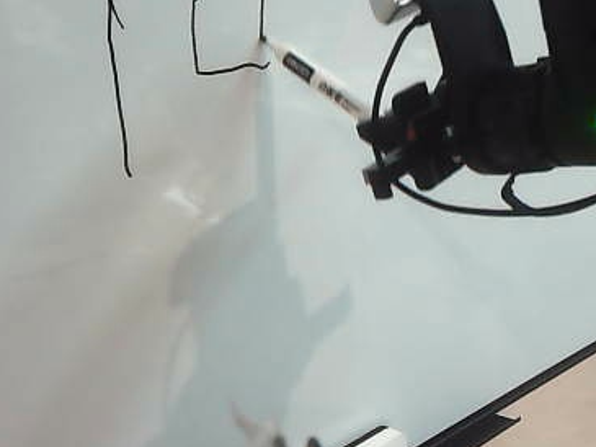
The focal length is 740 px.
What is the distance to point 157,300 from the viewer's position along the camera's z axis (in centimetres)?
55.2

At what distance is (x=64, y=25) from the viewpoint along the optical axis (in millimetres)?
466

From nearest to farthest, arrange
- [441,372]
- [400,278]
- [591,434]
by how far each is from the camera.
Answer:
[400,278], [441,372], [591,434]

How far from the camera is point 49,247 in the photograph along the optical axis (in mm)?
499

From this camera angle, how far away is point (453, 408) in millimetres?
767

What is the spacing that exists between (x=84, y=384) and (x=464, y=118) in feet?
1.064

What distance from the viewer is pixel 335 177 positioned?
0.610 meters

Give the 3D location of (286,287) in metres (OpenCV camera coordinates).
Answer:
(-0.009, 0.052, 0.612)

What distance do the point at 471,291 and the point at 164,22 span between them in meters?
0.411

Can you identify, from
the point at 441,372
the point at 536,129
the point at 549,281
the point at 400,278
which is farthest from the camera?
the point at 549,281

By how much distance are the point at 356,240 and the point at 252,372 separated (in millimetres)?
139

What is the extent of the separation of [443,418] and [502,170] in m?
0.435

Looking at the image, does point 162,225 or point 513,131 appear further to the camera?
point 162,225

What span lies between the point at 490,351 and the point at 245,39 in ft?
1.434

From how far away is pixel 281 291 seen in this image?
60.9 cm

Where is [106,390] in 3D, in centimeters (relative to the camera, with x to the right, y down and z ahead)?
(-13.4, 11.7, 55.0)

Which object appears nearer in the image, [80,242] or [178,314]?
[80,242]

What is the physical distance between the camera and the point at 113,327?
21.24 inches

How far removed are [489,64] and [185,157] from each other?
233 millimetres

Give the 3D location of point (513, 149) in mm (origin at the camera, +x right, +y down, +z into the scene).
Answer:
(112, -38, 375)

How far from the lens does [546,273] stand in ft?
2.627

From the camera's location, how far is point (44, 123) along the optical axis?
476mm

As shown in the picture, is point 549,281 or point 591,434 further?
point 591,434
